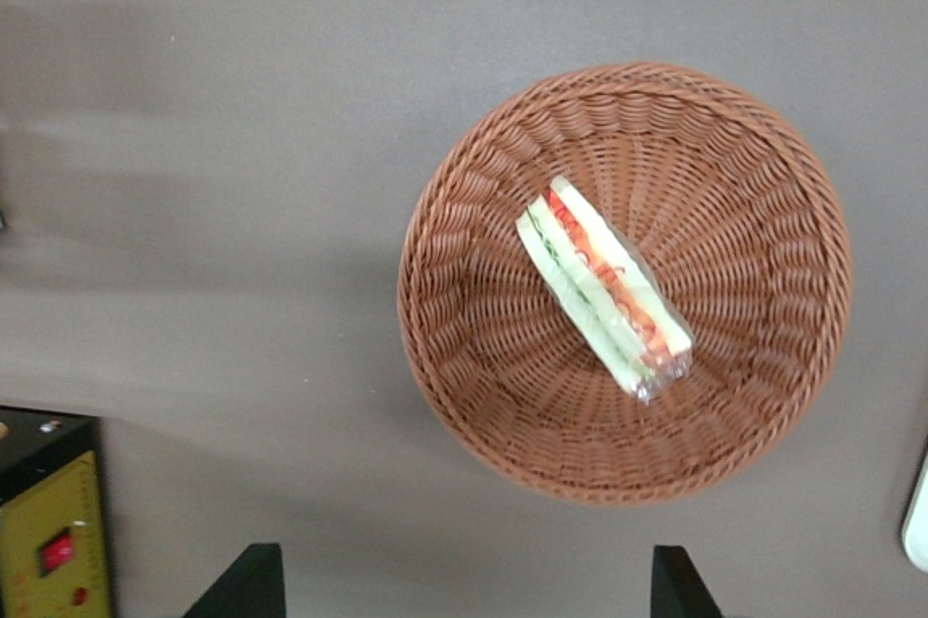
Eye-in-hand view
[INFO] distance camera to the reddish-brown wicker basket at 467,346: 46.3 cm
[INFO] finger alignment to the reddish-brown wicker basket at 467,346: 2.5 cm to the left and 0.8 cm up
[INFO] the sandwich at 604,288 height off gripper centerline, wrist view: 5.6 cm up
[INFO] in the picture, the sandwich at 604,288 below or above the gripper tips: above
